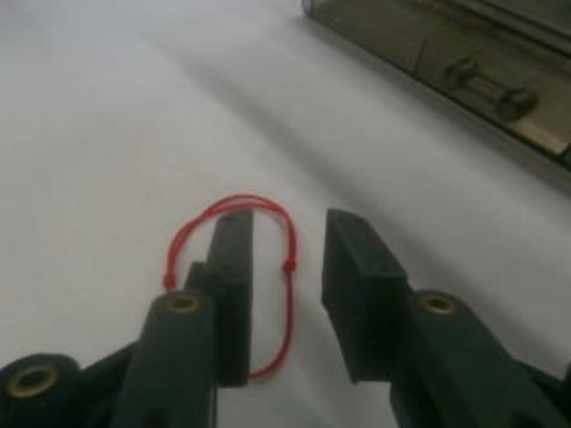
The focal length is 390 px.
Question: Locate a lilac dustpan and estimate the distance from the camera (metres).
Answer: I don't see a lilac dustpan.

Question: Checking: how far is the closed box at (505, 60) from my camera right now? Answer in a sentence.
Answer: Its depth is about 0.157 meters.

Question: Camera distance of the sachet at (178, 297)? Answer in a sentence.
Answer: I can't spot any sachet.

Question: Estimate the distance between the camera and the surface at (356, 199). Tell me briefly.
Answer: About 0.153 meters.

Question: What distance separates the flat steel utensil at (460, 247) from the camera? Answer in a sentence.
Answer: I can't tell, because I don't see any flat steel utensil.

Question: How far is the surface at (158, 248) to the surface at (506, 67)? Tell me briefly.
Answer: Straight line: 0.149 meters.

